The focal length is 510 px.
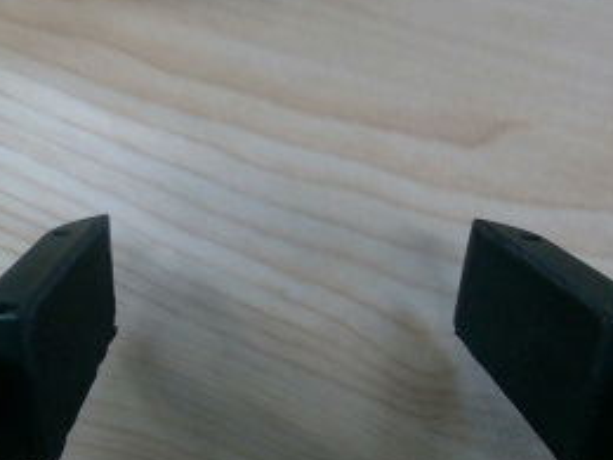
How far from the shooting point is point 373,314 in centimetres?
12.6

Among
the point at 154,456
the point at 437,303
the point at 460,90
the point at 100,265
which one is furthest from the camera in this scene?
the point at 460,90

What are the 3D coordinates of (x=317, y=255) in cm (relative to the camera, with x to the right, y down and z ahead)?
(0.2, 0.6, 13.0)

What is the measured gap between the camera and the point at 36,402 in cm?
6.3

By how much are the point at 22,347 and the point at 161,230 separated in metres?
0.066

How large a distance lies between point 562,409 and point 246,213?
0.079 m

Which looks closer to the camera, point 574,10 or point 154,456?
point 154,456

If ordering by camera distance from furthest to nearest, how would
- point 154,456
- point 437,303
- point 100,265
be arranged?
point 437,303 > point 154,456 > point 100,265

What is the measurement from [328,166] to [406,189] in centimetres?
2.2

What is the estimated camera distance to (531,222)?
14.3 cm

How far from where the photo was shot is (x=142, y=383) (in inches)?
4.44

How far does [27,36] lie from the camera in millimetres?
146

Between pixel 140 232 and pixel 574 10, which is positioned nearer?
pixel 140 232

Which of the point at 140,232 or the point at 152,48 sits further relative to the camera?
the point at 152,48

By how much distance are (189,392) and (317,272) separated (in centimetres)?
4.2

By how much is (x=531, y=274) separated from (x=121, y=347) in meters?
0.086

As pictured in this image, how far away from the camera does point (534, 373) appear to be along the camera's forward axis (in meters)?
0.084

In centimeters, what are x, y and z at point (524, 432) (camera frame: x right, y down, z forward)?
(4.8, 4.5, 12.1)

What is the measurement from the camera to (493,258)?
0.093m

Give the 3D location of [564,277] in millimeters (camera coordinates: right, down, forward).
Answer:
(37, 7, 80)

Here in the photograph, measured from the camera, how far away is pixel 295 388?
117 millimetres

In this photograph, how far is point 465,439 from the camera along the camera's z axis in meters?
0.118

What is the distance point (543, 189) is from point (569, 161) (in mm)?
13
